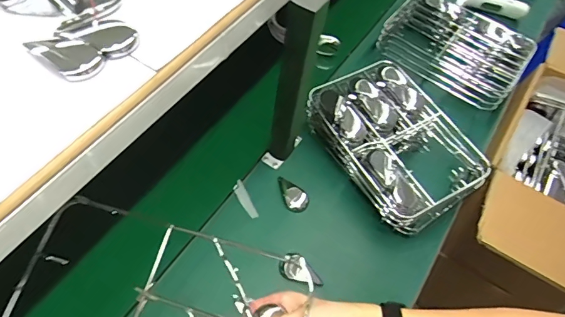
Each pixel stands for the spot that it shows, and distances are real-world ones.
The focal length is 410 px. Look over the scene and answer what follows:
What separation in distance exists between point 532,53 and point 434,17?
0.257 metres

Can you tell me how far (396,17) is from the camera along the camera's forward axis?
116.0 centimetres

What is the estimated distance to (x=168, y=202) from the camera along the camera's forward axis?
81.0cm

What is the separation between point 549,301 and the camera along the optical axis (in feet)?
3.759

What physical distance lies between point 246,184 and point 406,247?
339 mm

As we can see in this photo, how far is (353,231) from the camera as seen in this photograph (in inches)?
32.78

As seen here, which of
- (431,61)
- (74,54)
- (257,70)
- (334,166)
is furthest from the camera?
(431,61)

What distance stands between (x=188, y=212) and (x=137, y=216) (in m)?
0.099

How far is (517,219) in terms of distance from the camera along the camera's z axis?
93.1 cm

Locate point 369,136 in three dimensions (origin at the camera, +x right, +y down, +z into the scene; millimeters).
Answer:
(178, -46, 856)

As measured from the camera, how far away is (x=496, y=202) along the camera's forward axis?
0.919m

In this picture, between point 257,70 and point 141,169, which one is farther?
point 141,169

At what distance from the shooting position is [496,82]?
105.1 cm

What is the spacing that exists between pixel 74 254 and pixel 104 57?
0.499 m

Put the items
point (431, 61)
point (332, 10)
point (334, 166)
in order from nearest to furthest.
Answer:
1. point (334, 166)
2. point (431, 61)
3. point (332, 10)

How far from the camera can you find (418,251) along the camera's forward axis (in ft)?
2.683

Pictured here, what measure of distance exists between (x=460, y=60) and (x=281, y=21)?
2.147 feet

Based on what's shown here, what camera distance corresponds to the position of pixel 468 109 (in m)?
1.046

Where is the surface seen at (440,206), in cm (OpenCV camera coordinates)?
(29.2, 8.8, 79.2)

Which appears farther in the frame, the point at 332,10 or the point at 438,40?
the point at 332,10

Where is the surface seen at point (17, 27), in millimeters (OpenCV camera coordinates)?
(-267, -132, 395)

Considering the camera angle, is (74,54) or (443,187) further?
(443,187)

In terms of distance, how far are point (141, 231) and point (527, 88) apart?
1.019 m
